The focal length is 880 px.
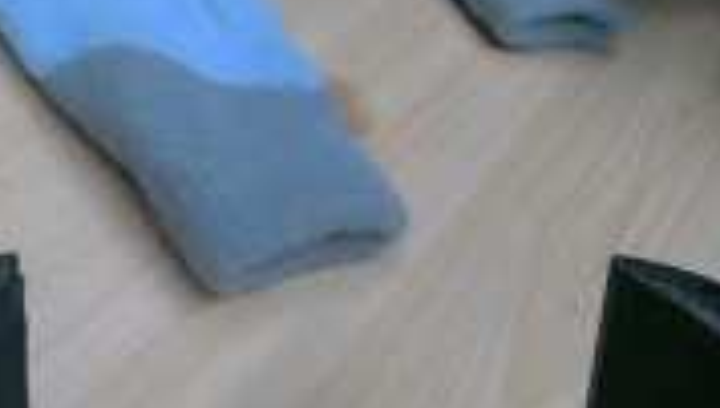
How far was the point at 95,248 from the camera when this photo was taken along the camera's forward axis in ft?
0.575

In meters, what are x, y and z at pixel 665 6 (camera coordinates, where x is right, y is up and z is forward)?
(0.115, 0.075, 0.360)

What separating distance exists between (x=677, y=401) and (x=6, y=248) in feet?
0.416

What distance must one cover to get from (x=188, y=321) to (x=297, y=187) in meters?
0.037

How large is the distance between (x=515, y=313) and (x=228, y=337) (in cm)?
7.4

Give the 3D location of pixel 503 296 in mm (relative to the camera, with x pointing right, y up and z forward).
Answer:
(33, -23, 216)

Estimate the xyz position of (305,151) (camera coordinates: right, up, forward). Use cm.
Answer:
(-1.3, 1.2, 19.8)

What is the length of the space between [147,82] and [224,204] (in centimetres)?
3.6

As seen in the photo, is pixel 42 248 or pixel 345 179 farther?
pixel 345 179

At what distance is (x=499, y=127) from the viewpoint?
0.862ft

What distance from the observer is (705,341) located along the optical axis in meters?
0.086

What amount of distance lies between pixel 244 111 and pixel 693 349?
13.2 centimetres

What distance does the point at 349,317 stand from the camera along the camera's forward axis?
7.55 inches

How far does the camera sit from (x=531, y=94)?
281 millimetres

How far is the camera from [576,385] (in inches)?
8.11

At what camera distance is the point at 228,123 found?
0.193m

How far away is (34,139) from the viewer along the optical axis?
187mm

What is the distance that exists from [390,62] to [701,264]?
0.103 meters

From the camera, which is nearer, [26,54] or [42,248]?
[42,248]

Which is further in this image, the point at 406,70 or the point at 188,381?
the point at 406,70

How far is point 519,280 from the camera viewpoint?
8.75 inches

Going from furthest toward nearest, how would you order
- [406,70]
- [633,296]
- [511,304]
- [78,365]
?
1. [406,70]
2. [511,304]
3. [78,365]
4. [633,296]

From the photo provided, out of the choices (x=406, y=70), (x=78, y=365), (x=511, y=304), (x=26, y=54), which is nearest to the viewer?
(x=78, y=365)
